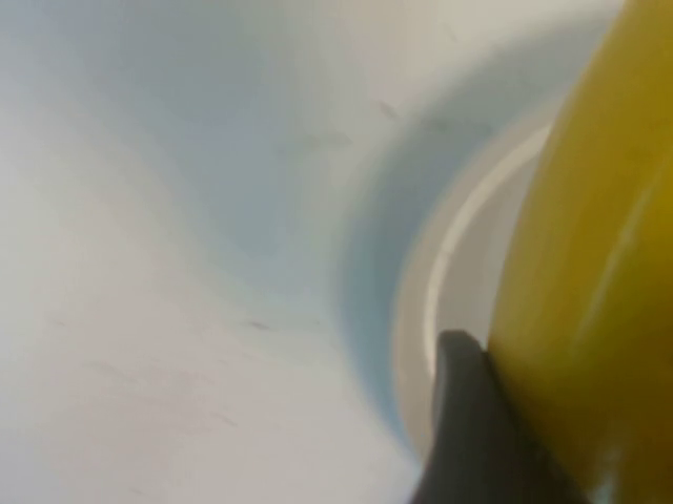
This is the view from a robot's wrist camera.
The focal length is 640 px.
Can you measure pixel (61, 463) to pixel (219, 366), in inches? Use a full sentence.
The straight-line distance between pixel (61, 463) and pixel (219, 366) is 3.2 inches.
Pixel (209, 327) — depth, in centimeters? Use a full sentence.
The camera sees pixel (209, 327) at a depth of 24.4 centimeters.
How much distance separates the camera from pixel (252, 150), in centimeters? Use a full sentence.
In this image, the depth of pixel (252, 150) is roughly 23.0 centimeters.
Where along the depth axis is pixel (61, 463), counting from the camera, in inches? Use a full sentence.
Pixel (61, 463) has a depth from the camera of 10.4 inches.
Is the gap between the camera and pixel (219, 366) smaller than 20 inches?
Yes
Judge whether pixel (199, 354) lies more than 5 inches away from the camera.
Yes
